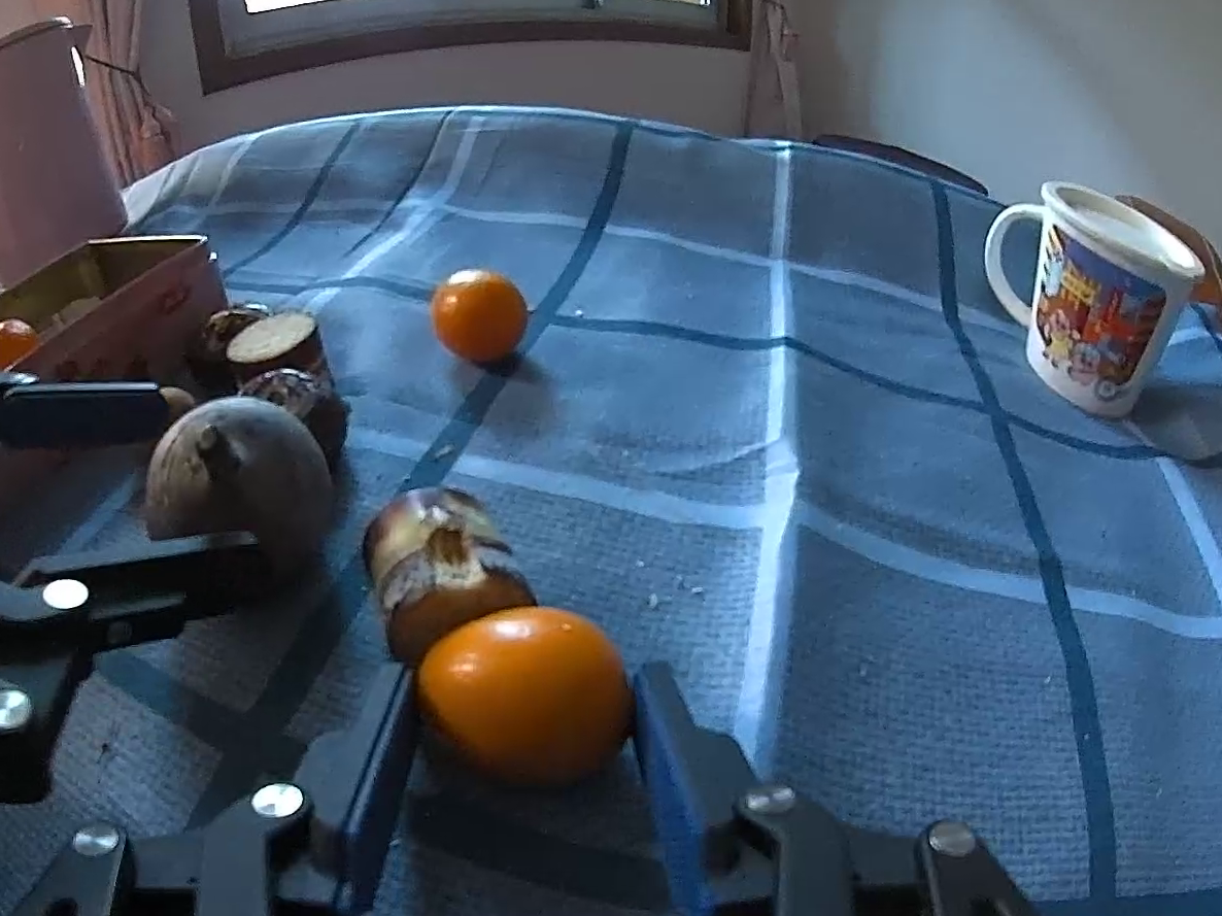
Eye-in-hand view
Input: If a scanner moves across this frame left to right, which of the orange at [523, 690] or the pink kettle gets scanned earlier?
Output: the pink kettle
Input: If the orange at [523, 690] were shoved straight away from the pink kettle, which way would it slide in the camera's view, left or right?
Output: right
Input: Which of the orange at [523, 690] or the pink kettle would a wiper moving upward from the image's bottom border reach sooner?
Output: the orange
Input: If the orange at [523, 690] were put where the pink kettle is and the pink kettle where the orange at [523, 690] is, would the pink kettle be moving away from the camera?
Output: no
